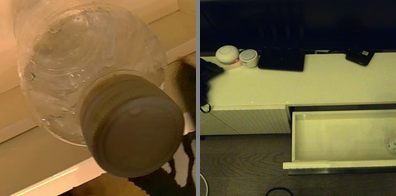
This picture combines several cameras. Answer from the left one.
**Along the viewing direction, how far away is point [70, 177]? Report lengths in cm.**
About 17.5 centimetres.

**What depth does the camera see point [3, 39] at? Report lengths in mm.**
About 241 millimetres.

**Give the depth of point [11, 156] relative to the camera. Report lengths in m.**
About 0.196 metres.

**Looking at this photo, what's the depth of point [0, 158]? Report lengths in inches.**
About 7.8 inches.

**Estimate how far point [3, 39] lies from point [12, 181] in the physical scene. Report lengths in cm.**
About 13.2 centimetres.

